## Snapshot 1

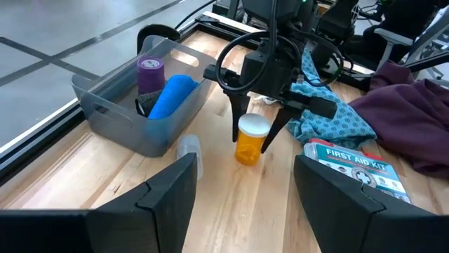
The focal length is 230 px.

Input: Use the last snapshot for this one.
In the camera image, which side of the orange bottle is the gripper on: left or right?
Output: left
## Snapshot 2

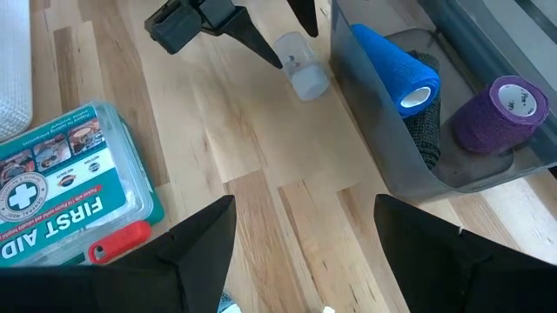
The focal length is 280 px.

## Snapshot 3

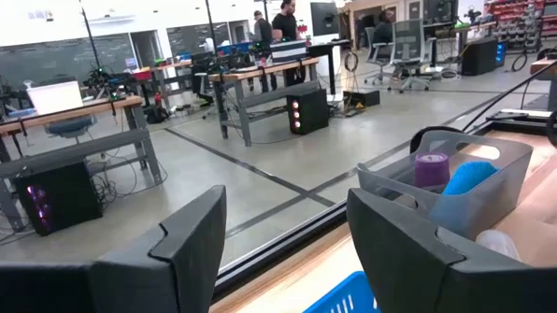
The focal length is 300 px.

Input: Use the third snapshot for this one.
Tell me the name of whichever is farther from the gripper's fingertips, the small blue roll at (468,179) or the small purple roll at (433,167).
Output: the small purple roll
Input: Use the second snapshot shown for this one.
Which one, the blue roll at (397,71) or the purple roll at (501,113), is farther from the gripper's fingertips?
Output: the purple roll
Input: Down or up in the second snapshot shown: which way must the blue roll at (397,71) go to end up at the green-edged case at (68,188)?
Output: down
